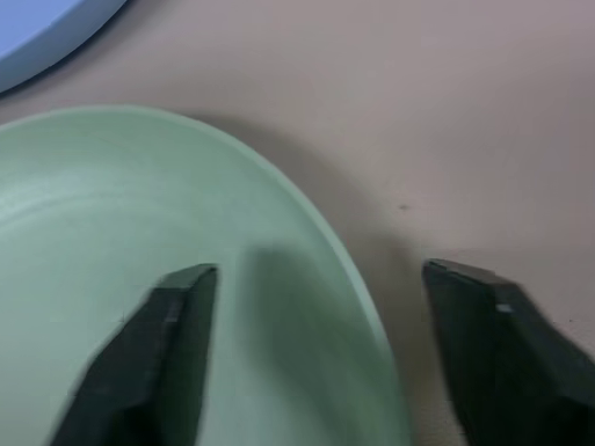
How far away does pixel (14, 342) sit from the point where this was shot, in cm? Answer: 13.6
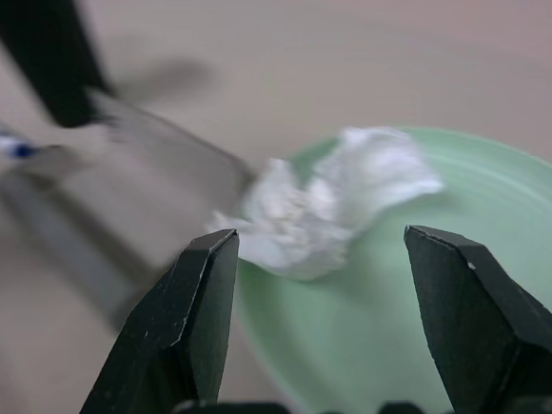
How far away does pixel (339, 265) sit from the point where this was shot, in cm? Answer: 18.6
